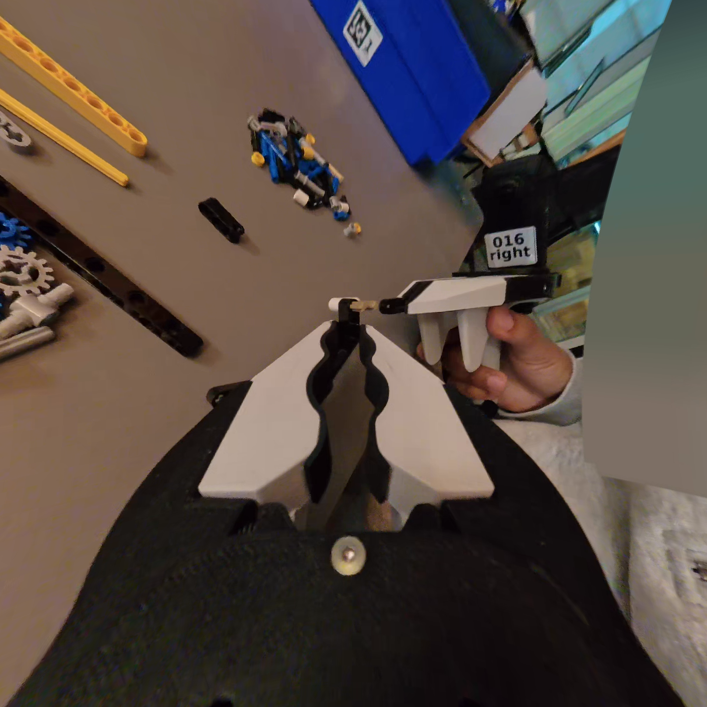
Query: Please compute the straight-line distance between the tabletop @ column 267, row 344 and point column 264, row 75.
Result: 0.220 m
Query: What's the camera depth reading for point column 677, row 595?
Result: 0.134 m
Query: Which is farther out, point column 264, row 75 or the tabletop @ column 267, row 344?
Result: Point column 264, row 75
